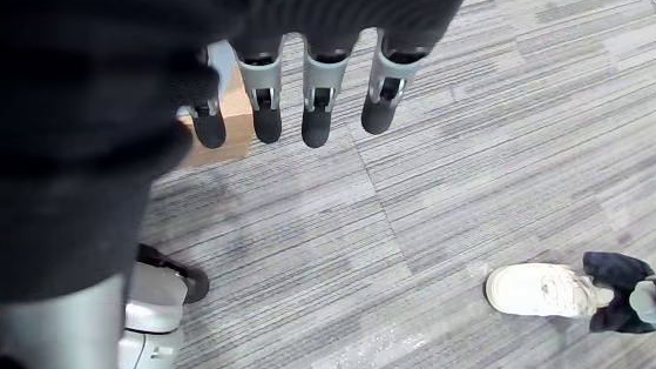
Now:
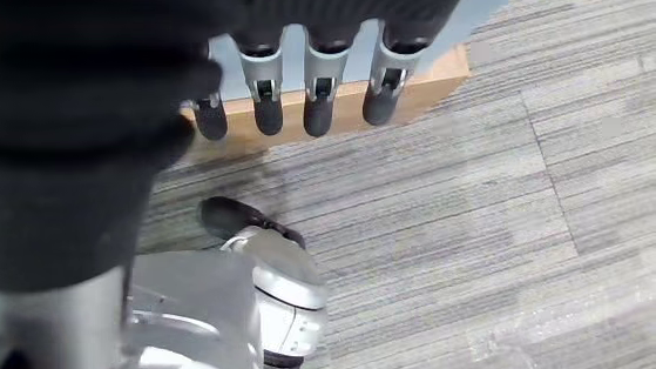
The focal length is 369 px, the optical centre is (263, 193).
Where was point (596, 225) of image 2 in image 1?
[425, 244]
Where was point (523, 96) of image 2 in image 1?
[350, 127]
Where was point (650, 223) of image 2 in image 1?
[474, 238]
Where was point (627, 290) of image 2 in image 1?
[460, 304]
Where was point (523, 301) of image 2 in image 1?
[366, 326]
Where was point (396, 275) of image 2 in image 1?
[238, 316]
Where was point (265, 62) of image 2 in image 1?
moved
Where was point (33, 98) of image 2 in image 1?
on the gripper
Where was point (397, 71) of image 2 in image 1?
on the gripper
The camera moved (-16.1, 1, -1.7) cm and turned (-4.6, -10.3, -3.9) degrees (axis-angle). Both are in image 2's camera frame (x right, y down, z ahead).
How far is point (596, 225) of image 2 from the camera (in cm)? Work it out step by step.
Match in image 1: (425, 244)
Lens distortion: small
With the camera's turn undone = (425, 244) rotated by (4.6, 10.3, 3.9) degrees = (506, 232)
Disparity in x = 506 - 596 = -90 px
Pixels from centre = 506 - 263 = 243 px
Depth = (focal length × move right - pixels from centre × move ahead) / disparity = (369 × (-16.1) - 243 × (-1.7)) / (-90) = (-5940.9 - (-413.1)) / (-90) = -5527.8 / (-90) = 61.4 cm
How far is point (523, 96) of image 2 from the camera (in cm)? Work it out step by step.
Match in image 1: (350, 127)
Lens distortion: small
With the camera's turn undone = (350, 127) rotated by (4.6, 10.3, 3.9) degrees = (432, 100)
Disparity in x = 432 - 523 = -91 px
Pixels from centre = 432 - 263 = 169 px
Depth = (focal length × move right - pixels from centre × move ahead) / disparity = (369 × (-16.1) - 169 × (-1.7)) / (-91) = (-5940.9 - (-287.3)) / (-91) = -5653.6 / (-91) = 62.1 cm
